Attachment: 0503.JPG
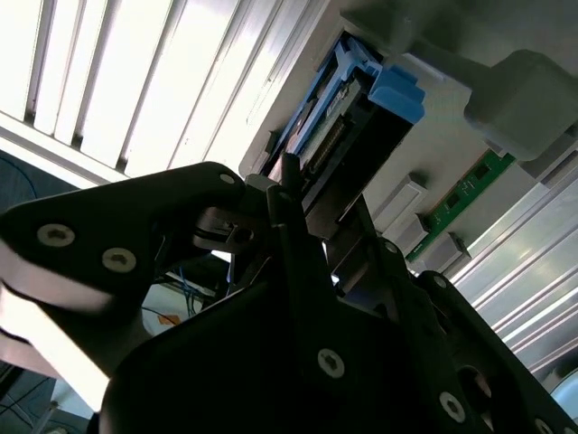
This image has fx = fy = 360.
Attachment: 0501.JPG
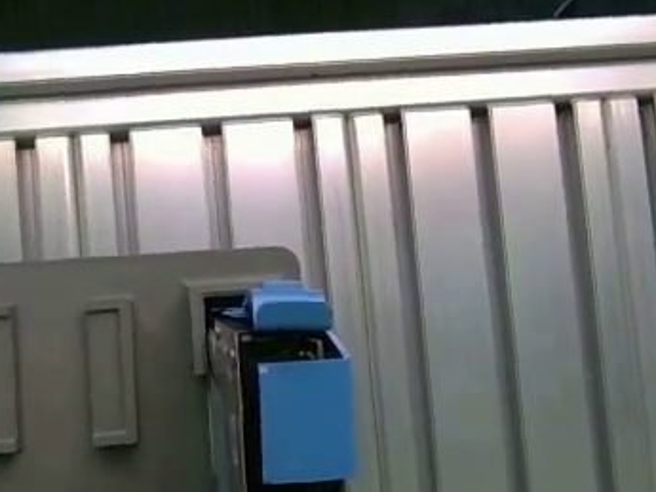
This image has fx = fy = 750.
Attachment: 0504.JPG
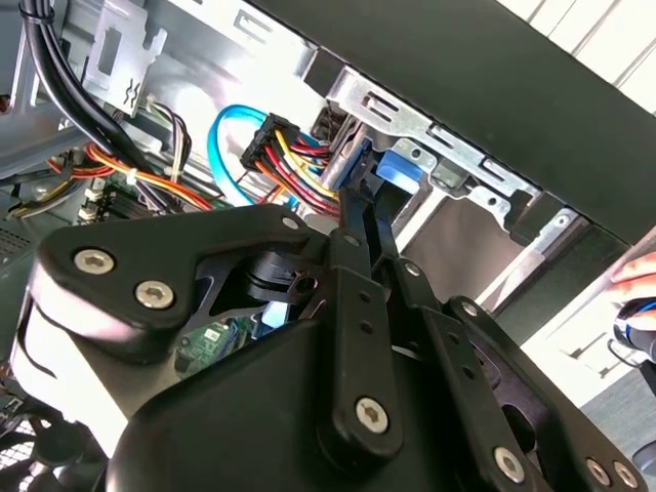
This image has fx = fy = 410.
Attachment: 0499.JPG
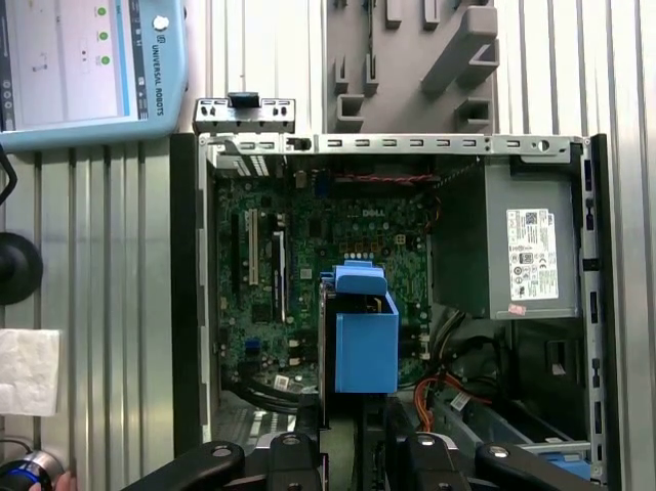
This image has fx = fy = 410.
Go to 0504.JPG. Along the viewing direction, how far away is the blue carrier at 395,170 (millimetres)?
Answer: 149
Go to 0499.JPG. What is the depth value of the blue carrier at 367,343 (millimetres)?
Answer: 127
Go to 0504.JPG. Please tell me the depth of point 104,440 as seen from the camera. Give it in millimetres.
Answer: 66
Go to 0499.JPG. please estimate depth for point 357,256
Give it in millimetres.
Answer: 468
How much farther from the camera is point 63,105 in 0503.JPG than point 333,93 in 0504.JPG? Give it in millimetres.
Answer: 150
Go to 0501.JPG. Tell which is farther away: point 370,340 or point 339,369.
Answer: point 370,340
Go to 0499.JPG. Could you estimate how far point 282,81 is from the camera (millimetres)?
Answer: 493
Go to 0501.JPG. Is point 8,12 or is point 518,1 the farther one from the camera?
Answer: point 518,1
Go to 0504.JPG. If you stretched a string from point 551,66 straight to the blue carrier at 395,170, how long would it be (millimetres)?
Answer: 58
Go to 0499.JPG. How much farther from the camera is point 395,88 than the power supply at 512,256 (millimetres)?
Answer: 153
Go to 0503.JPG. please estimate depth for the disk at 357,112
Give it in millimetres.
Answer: 125
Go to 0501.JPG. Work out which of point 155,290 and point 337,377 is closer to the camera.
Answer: point 337,377
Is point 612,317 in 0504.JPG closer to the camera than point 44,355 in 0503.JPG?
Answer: no
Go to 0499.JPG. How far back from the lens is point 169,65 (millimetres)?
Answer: 443
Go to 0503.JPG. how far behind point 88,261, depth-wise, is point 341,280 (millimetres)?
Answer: 61
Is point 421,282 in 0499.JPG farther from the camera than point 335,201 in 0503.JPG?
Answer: yes
